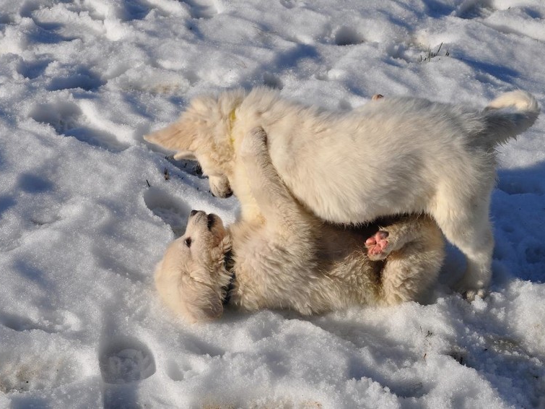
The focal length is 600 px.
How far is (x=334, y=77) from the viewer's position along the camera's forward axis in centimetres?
631

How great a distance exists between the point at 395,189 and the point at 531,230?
1657mm

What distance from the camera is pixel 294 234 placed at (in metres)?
3.98

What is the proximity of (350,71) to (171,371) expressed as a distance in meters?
3.94

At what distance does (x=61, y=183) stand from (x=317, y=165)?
240cm

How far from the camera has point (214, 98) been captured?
13.8 feet

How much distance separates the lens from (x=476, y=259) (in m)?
3.97

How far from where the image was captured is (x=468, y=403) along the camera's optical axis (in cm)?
325

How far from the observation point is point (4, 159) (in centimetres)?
513

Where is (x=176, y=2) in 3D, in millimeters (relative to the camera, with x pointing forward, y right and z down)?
(7349, -1179, -2479)

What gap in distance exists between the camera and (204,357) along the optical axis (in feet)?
11.7

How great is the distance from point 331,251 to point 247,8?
4.22m

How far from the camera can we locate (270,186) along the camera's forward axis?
387cm

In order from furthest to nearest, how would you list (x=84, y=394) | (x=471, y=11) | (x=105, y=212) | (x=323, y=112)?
(x=471, y=11)
(x=105, y=212)
(x=323, y=112)
(x=84, y=394)

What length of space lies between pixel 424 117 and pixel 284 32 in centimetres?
370

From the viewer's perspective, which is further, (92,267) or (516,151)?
(516,151)

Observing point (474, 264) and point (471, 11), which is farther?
point (471, 11)

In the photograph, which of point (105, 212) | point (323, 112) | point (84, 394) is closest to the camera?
point (84, 394)

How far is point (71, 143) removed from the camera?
5331 mm

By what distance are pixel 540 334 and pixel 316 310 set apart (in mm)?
1452

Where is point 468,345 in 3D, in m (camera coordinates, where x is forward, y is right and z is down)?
(3.74, 1.24, 0.89)

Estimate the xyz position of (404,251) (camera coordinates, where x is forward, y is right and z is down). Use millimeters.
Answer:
(4035, 899, 322)

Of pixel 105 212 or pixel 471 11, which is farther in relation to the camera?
pixel 471 11
